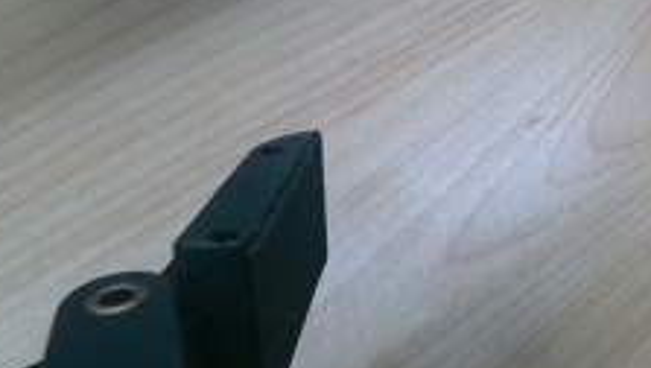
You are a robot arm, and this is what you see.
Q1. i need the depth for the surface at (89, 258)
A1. ~14.8 cm

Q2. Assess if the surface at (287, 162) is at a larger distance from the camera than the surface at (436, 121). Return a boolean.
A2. false

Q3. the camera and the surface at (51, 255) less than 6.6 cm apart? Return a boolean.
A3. false

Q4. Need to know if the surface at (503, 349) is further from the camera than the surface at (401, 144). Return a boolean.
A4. false

